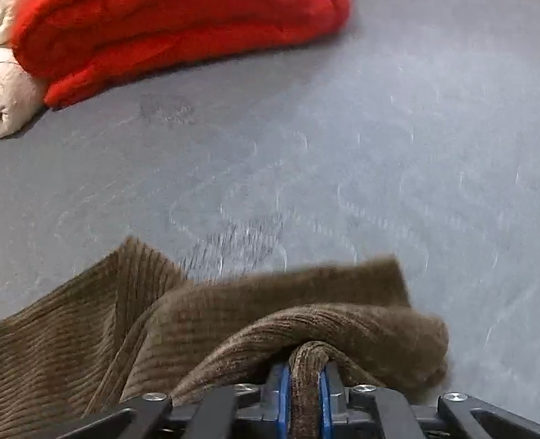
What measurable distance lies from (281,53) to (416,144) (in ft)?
1.03

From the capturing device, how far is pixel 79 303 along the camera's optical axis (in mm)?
272

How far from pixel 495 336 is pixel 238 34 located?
0.55 metres

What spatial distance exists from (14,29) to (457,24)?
2.454ft

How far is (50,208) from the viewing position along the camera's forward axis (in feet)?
1.52

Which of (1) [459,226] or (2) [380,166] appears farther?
(2) [380,166]

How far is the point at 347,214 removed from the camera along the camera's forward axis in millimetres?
325

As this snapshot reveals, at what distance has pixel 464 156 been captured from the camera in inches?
13.39

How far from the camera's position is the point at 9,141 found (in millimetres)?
712

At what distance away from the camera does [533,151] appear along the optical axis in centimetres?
32.4

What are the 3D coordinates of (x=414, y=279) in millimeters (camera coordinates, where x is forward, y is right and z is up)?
(266, 97, -40)

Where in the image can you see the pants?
(254, 320)

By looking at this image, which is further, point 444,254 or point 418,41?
point 418,41

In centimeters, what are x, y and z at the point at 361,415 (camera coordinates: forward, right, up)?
(8.9, 2.1, -4.6)

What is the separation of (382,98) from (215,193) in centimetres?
21.2

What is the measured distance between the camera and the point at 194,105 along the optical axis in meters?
0.54

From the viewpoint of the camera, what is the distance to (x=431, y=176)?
13.06 inches

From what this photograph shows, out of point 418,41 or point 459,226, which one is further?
point 418,41
